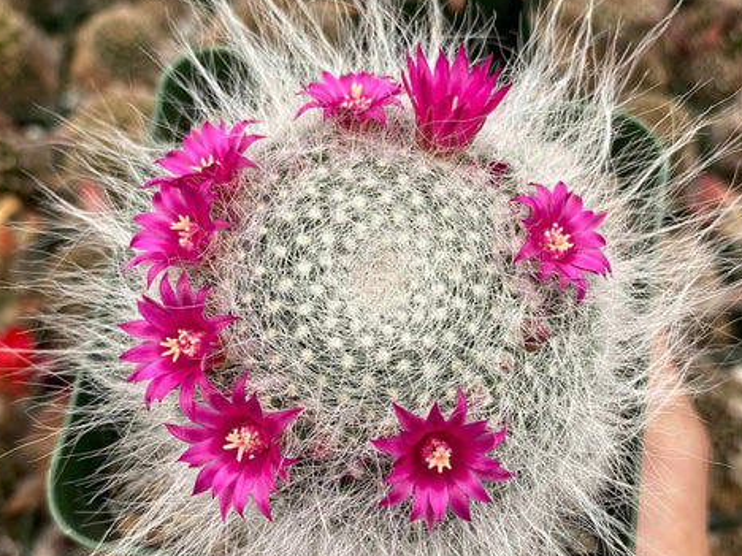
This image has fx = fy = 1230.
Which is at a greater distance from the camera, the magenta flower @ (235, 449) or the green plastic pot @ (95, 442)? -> The green plastic pot.
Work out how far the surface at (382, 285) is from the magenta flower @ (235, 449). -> Approx. 37 millimeters.
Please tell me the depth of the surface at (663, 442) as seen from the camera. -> Approx. 257 millimeters.
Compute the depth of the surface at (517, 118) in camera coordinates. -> Approx. 253 millimeters.
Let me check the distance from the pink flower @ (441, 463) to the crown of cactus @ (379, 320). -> Approx. 27 millimeters.
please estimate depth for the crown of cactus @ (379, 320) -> Approx. 202 millimeters.
